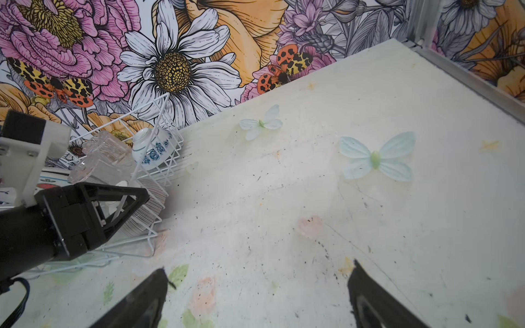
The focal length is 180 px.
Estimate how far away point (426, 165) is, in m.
0.245
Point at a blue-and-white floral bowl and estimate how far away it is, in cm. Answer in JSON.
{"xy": [159, 153], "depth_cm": 43.2}
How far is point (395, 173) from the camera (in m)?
0.254
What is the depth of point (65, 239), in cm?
16.6
